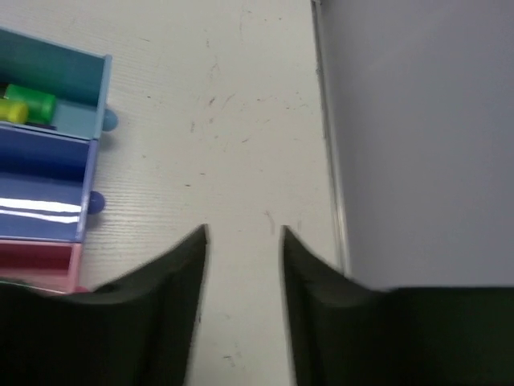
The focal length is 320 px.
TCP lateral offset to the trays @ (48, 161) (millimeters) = left by 158
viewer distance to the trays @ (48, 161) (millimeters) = 245
